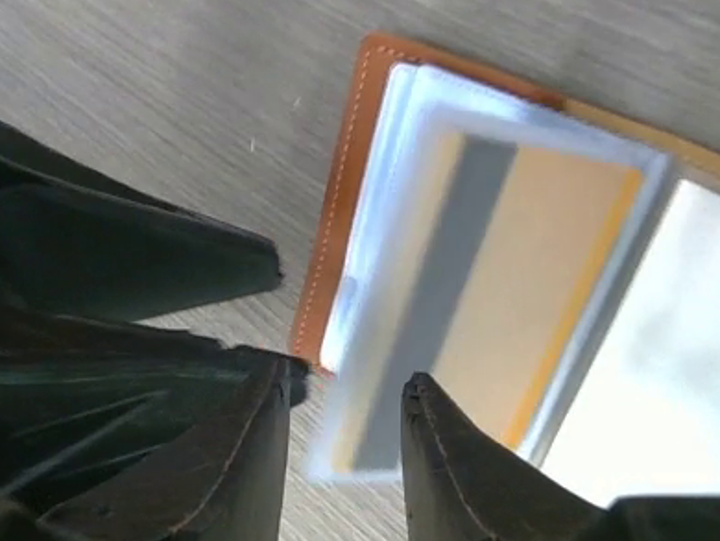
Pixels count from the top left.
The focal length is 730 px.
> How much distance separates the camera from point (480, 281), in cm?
15.9 centimetres
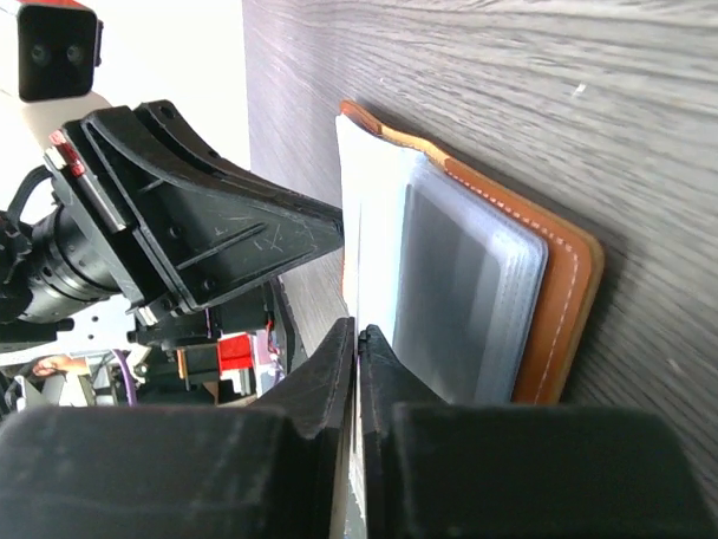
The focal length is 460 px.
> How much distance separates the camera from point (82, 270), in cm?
23.7 centimetres
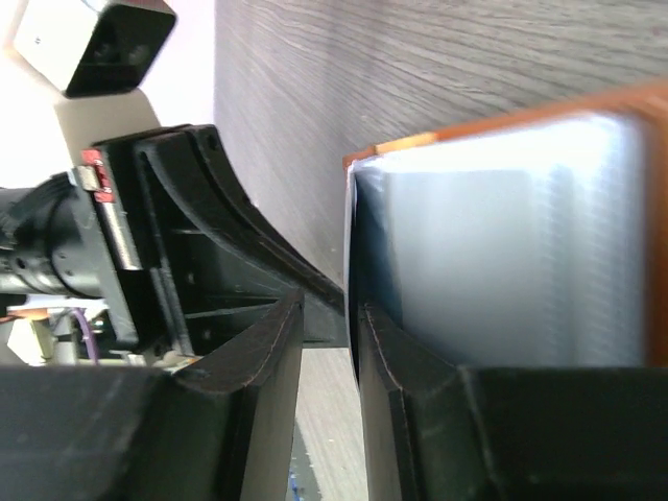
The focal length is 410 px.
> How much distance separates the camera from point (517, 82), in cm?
10.8 centimetres
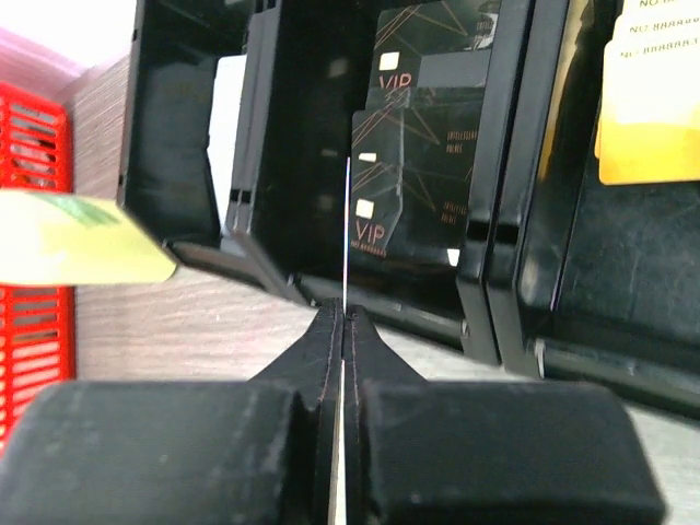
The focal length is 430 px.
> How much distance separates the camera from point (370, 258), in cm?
24.0 centimetres
